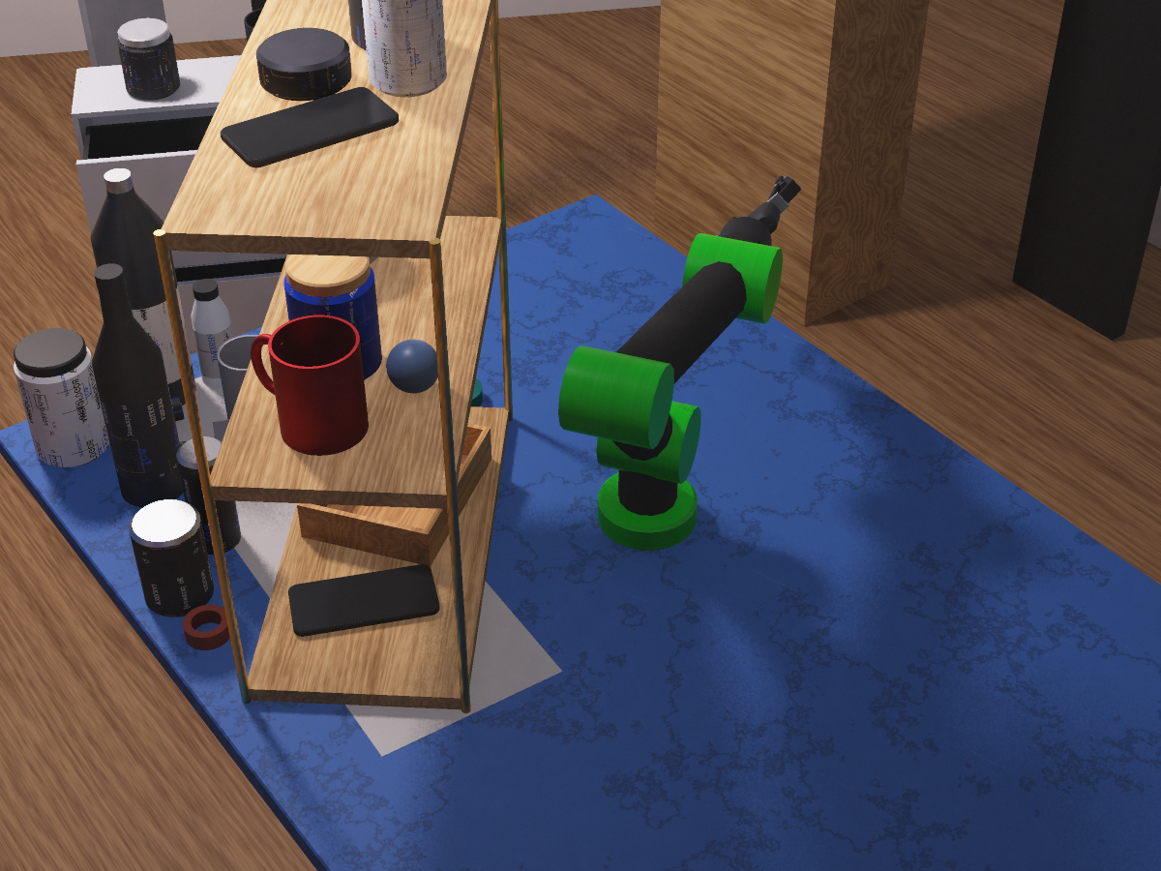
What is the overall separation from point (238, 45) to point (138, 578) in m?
2.918

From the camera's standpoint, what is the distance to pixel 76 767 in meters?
2.639

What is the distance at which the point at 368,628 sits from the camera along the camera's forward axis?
5.912 feet

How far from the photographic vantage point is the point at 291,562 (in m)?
1.880

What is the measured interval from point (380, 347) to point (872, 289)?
82.49 inches

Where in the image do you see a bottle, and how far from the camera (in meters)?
(209, 329), 2.094 meters

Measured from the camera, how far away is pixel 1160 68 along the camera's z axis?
313.1cm

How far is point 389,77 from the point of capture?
1552 millimetres

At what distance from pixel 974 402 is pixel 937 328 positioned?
0.811 ft

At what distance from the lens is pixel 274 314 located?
1774 millimetres

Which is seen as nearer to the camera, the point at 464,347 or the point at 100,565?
the point at 464,347

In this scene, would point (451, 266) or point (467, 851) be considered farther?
point (451, 266)

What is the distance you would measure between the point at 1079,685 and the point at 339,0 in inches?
40.40

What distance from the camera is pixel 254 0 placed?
10.492 feet

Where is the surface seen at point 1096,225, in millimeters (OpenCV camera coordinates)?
(1023, -417, 3400)

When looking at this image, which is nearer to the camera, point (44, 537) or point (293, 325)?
point (293, 325)

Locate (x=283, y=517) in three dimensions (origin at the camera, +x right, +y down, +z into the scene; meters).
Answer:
(-0.339, 0.094, 1.963)

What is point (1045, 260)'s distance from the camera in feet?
11.652

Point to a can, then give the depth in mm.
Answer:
(171,557), 1781 mm
